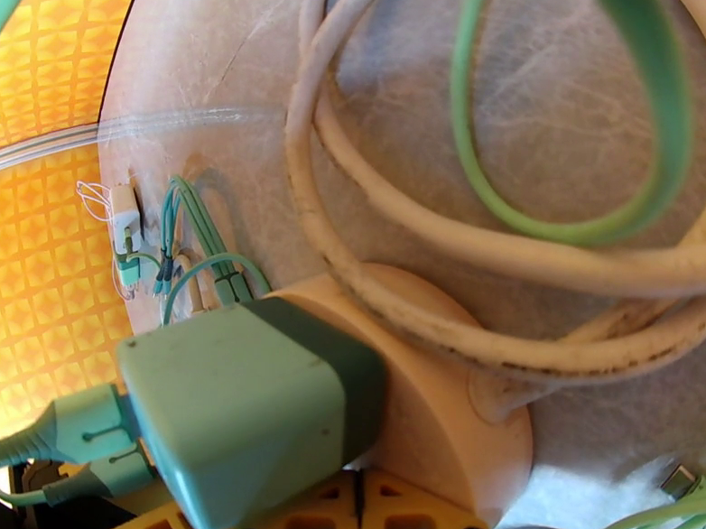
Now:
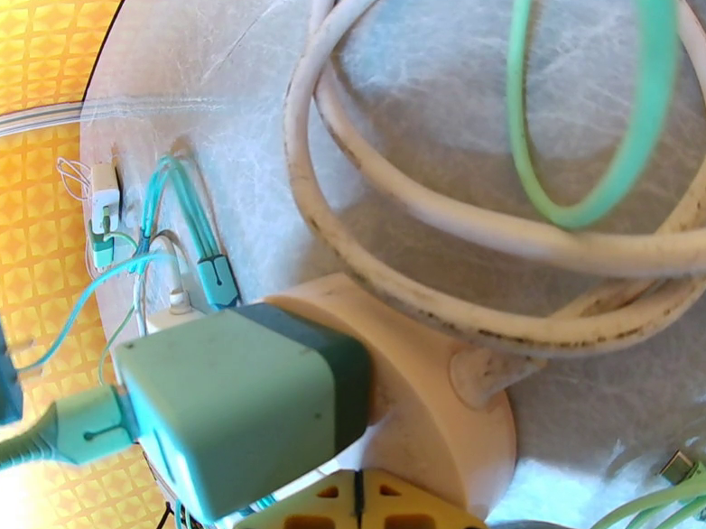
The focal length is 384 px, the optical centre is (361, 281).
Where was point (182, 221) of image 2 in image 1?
[198, 241]
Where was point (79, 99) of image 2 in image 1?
[95, 121]
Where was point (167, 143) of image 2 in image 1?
[178, 166]
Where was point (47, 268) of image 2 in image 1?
[76, 287]
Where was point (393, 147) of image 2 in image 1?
[378, 165]
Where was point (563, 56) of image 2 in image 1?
[537, 54]
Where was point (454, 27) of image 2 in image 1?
[425, 35]
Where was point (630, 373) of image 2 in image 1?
[626, 386]
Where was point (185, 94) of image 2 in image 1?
[189, 117]
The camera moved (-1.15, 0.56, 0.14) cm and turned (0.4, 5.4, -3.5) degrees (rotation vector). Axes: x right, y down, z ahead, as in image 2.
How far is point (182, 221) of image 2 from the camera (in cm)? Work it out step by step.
Match in image 1: (198, 241)
Lens distortion: too large to triangulate
Estimated depth: about 19.8 cm
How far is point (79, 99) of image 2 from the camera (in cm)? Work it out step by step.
Match in image 1: (95, 121)
Lens distortion: too large to triangulate
Estimated depth: about 50.9 cm
